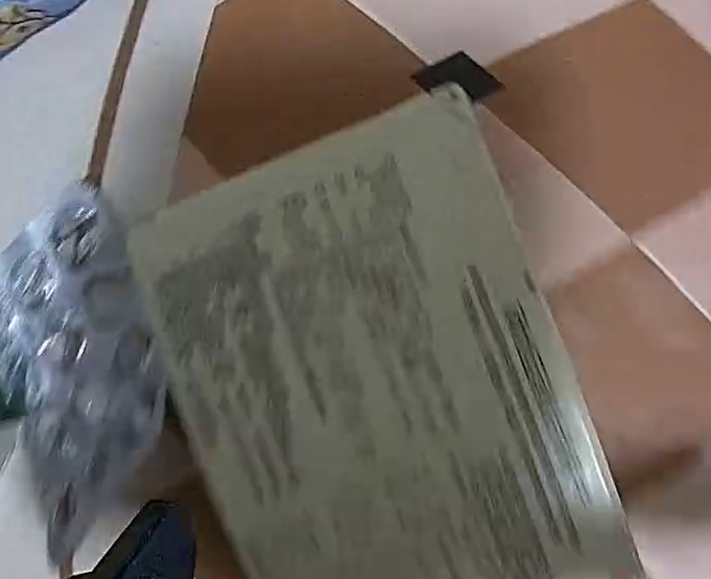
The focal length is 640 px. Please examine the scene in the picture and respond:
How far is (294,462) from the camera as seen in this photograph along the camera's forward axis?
0.122m

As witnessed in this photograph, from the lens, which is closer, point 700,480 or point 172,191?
point 700,480

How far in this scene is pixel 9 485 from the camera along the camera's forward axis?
137 mm

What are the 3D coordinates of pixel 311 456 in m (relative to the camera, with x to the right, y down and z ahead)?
(-0.009, 0.032, 0.122)

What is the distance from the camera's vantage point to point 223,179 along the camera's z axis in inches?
5.32

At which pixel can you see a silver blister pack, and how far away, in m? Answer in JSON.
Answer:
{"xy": [78, 325], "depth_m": 0.138}

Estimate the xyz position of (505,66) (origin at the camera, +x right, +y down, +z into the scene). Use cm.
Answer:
(3.0, -4.7, 12.7)

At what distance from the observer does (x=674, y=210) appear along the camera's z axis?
0.119 metres

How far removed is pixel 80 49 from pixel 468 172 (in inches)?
4.01

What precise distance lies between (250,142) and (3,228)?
0.222 feet

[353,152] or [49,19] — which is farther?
[49,19]

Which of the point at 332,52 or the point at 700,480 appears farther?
the point at 332,52

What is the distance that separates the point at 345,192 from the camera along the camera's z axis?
12.4 centimetres

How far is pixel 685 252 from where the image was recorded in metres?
0.118

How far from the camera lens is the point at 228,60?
0.137 meters

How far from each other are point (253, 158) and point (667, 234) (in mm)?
88

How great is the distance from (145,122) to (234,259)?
4.2 cm

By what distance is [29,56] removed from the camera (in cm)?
14.6

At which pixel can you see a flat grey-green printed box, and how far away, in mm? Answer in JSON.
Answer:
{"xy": [389, 430], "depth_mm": 120}
